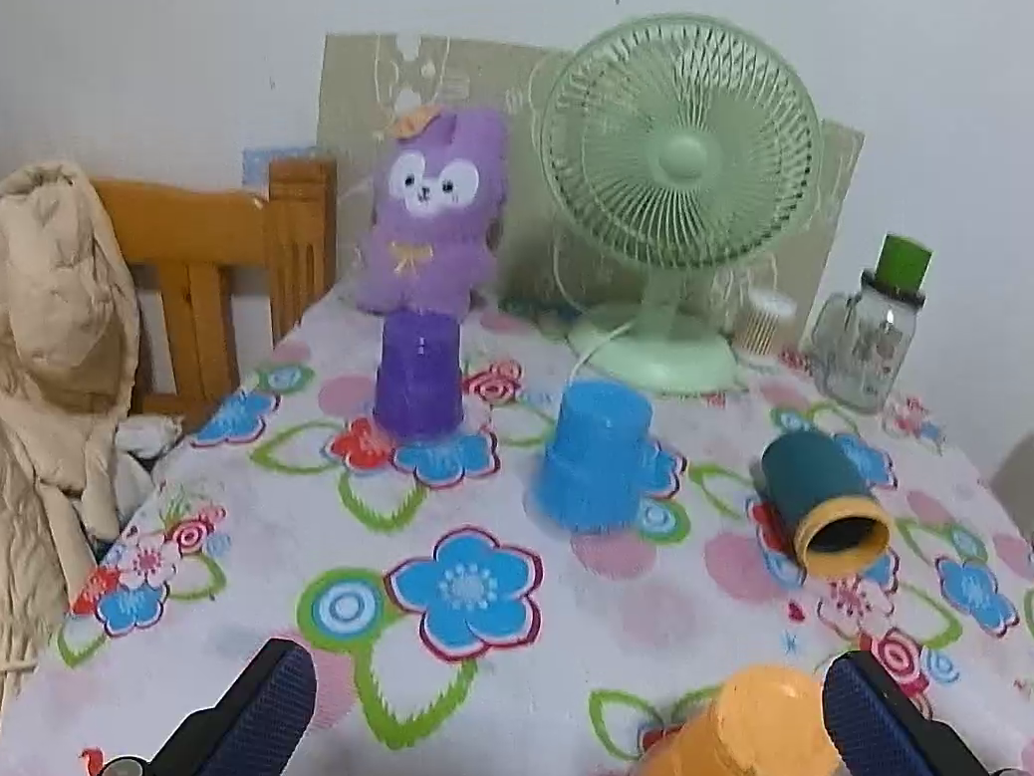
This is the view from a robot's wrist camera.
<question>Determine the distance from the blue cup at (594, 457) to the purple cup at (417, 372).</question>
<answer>138 mm.</answer>
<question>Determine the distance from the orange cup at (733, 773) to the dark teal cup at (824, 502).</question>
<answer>226 mm.</answer>
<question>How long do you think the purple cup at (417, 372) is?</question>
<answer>91 mm.</answer>
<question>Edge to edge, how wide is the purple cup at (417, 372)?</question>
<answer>58 mm.</answer>
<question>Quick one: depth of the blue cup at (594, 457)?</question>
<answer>345 mm.</answer>
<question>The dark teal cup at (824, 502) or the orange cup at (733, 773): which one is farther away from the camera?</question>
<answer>The dark teal cup.</answer>
